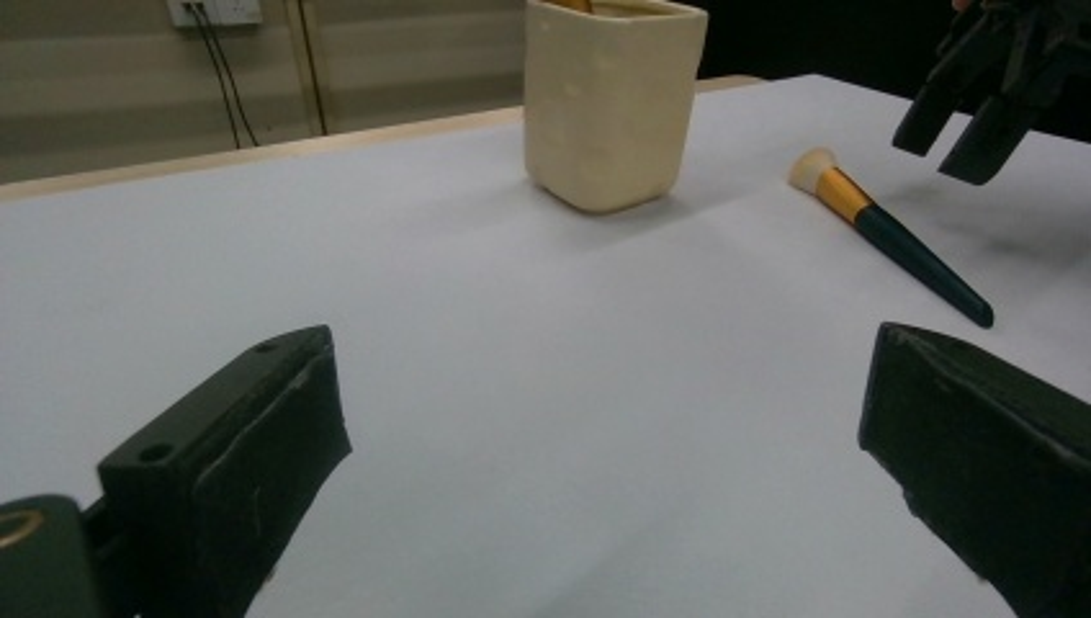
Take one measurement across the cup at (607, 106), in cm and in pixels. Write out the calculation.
Real span ~ 9.6 cm
Endpoints: (526, 106), (690, 106)
Span in pixels = 690 - 526 = 164 px
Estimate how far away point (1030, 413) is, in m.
0.064
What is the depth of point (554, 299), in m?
0.267
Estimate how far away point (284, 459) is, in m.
0.074
